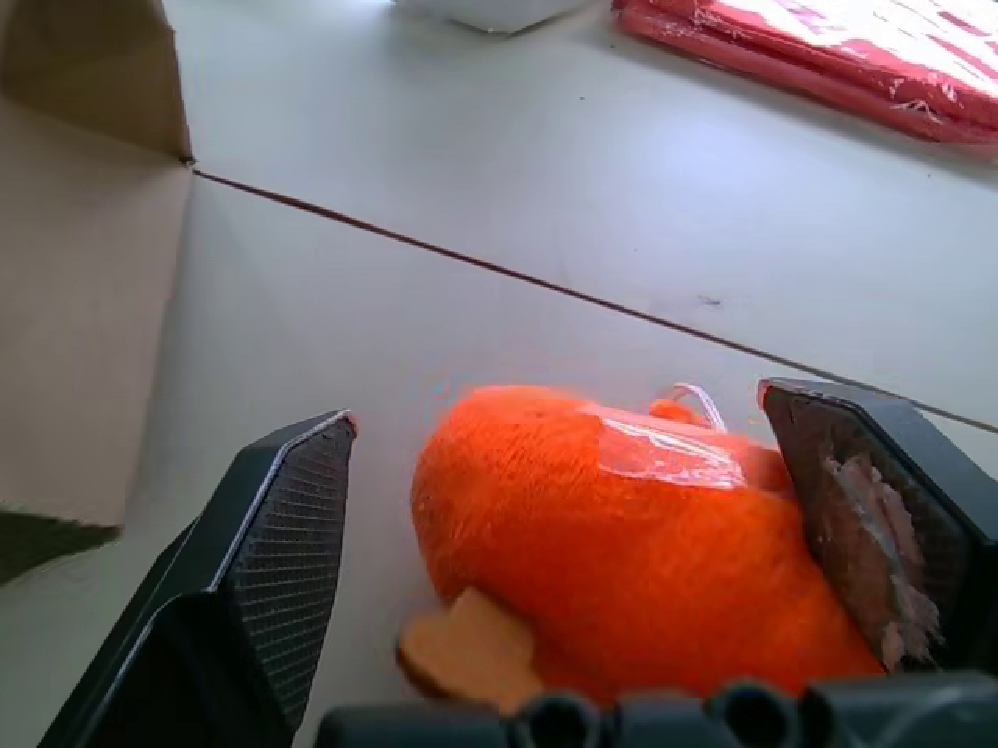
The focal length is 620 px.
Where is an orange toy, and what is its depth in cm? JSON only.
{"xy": [640, 536], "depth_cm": 8.9}
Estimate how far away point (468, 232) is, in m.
0.190
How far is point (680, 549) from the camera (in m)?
0.087
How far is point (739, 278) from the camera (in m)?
0.198
